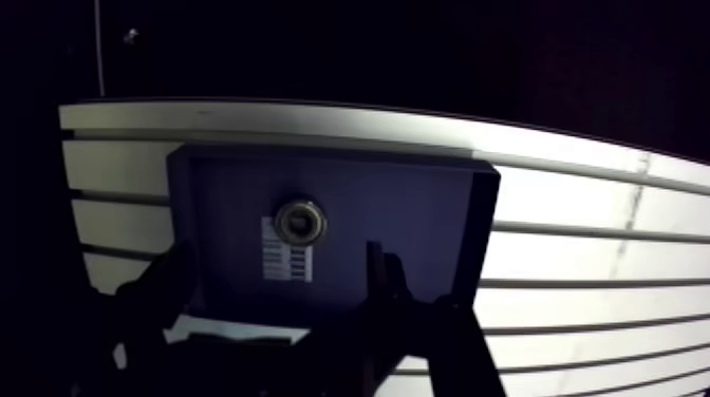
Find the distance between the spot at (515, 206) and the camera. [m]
about 0.279m

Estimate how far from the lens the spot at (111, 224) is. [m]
about 0.286m

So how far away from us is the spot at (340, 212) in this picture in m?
about 0.274m

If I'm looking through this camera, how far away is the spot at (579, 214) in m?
about 0.281m

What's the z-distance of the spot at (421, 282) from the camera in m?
about 0.297m

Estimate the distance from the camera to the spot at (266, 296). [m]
about 0.300m

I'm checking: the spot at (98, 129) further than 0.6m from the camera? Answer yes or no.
no

